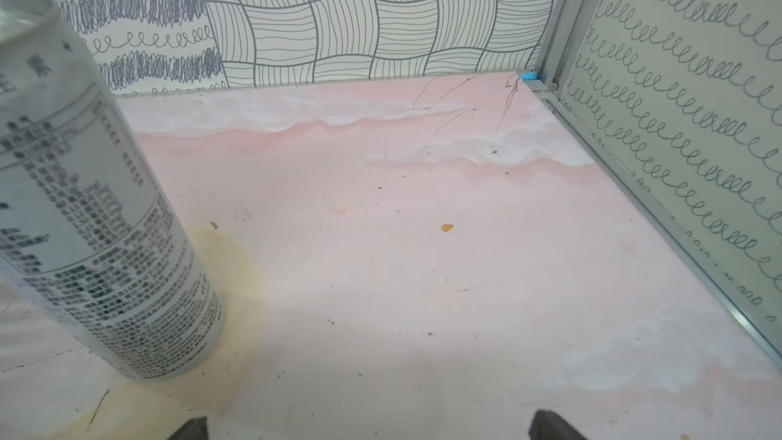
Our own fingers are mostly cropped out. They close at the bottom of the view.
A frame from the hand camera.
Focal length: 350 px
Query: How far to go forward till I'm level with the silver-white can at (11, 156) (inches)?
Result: It's 0.8 inches.
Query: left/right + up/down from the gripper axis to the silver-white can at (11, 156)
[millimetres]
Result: Shift 89 millimetres left and 66 millimetres up.
